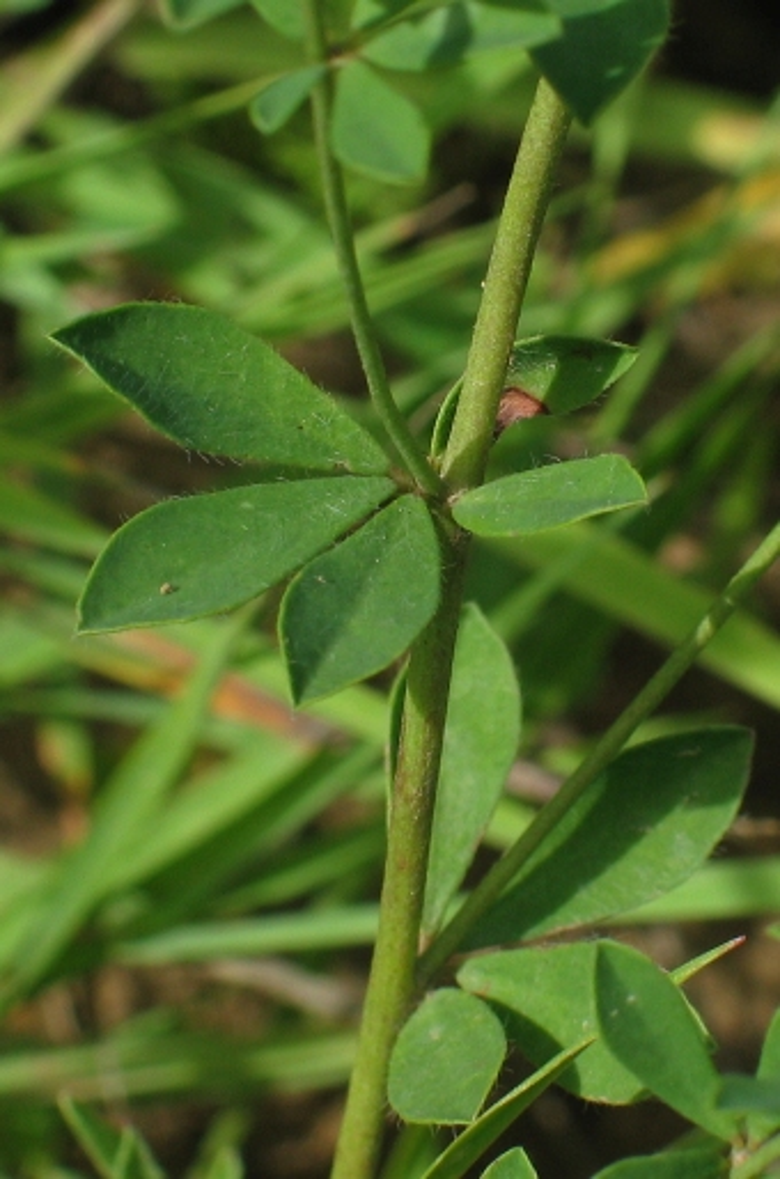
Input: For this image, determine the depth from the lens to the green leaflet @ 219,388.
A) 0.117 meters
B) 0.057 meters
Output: A
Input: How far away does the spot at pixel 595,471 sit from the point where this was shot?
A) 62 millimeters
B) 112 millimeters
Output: B
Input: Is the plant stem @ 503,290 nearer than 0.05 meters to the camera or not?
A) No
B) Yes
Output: A
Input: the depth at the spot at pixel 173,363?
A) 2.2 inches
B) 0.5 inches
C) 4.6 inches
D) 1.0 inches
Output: C
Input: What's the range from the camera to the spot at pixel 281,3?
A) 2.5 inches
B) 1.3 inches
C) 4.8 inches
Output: C
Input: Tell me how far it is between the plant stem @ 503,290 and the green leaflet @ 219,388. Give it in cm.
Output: 1.5 centimeters
